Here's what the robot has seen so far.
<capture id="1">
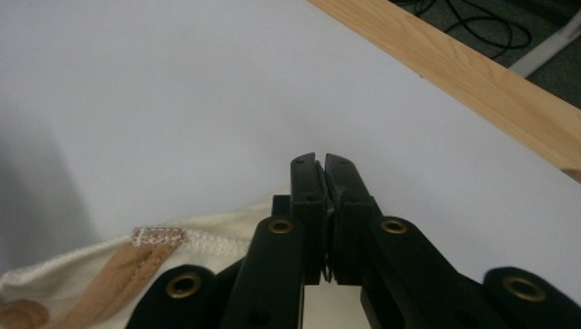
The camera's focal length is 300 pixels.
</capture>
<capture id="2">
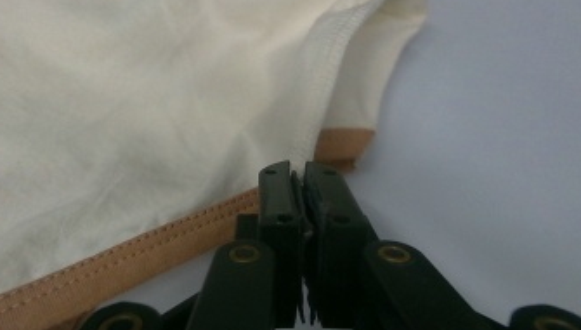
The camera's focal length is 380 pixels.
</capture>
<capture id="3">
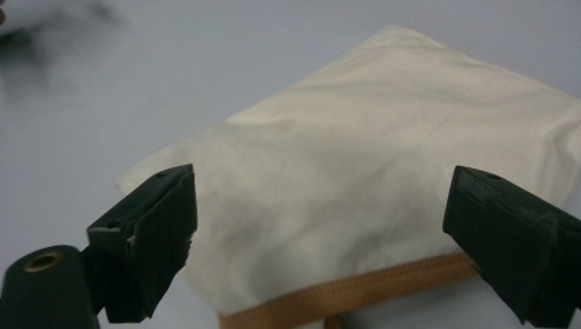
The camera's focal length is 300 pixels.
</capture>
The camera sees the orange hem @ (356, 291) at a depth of 4.9 in.
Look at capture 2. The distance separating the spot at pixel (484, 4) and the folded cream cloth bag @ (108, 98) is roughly 7.0 in.
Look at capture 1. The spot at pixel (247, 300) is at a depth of 2.0 in.
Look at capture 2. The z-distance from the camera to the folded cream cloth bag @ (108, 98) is 6.7 in.
